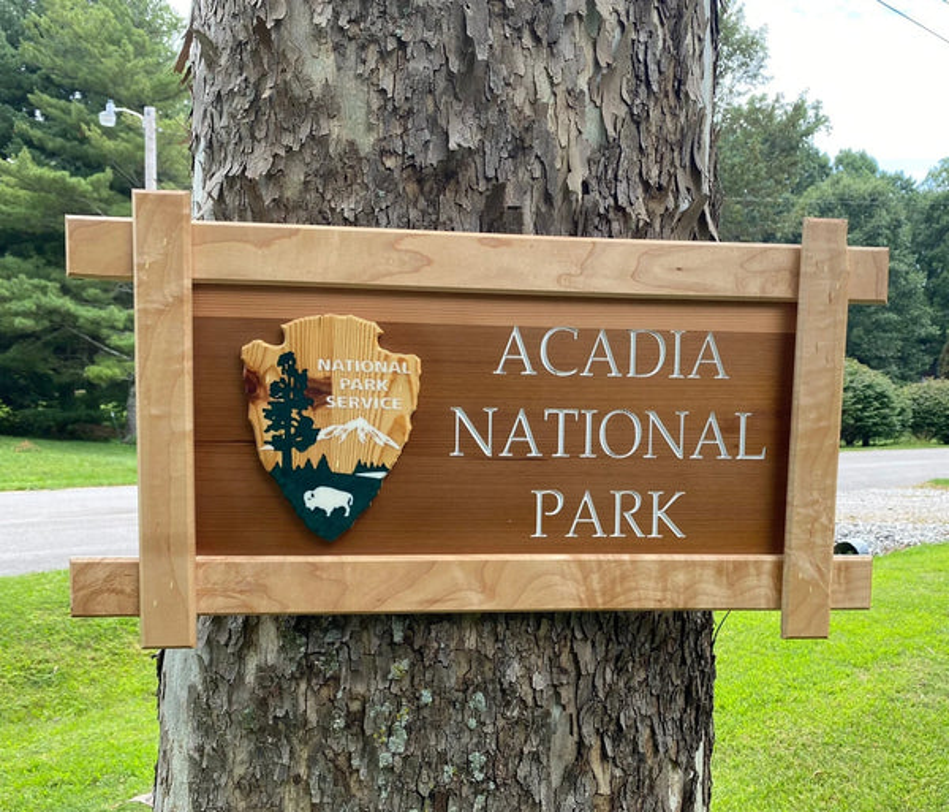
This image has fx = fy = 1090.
Q: Which object is physically larger, the horizontal wood plank at (x=472, y=261) or the vertical wood post at (x=165, y=417)?
A: The horizontal wood plank
Q: What does the vertical wood post at (x=165, y=417) measure across?
A: 48 millimetres
